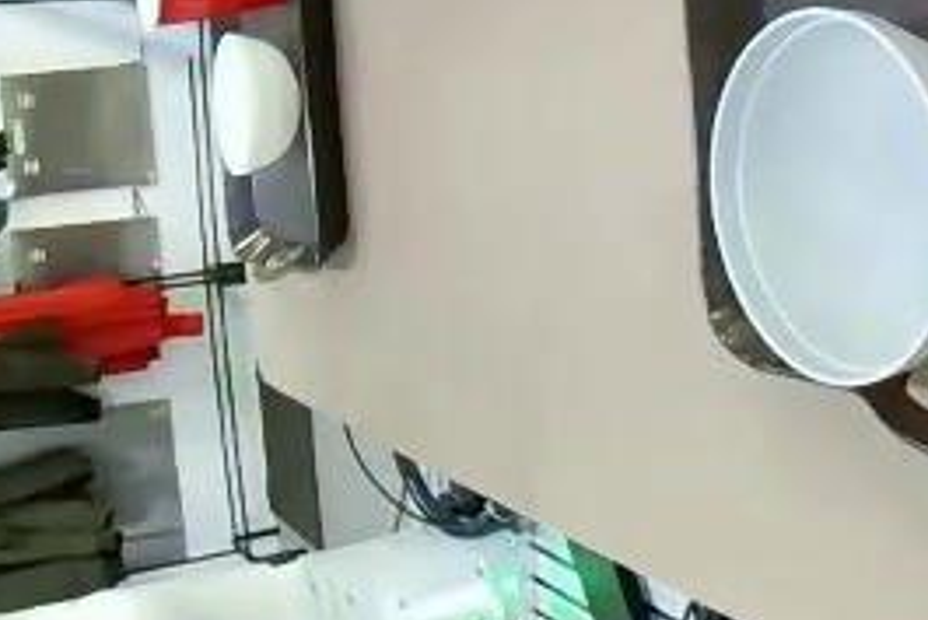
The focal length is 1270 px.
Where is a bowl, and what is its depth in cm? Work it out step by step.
Location: (859, 190)
Edge pixels: (861, 15), (861, 387)
Apparent size = 387 - 15 = 372 px
True size ~ 11.3 cm
Distance = focal length * true size / apparent size = 1270 * 11.3 / 372 = 38.6 cm
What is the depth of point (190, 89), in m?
4.322
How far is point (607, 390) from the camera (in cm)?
61.7
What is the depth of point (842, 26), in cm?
37.1
